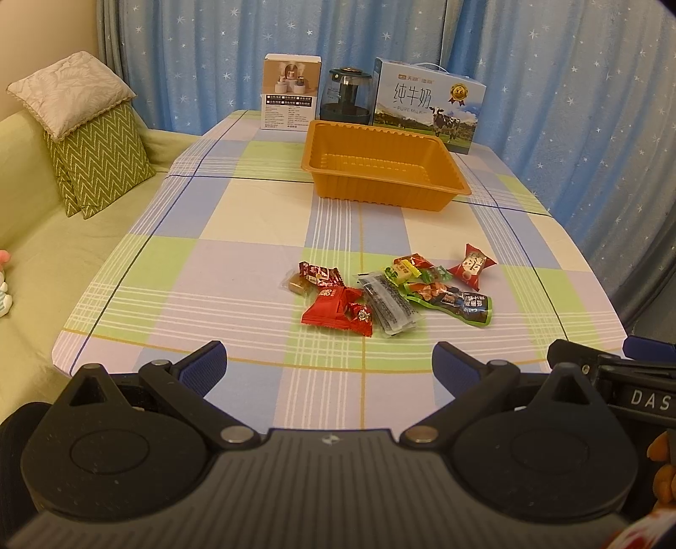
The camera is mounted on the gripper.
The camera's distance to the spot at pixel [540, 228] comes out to 534 mm.
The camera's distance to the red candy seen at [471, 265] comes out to 384 mm.
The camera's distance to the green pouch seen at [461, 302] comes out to 347 mm.
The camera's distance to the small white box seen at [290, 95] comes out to 669 mm.
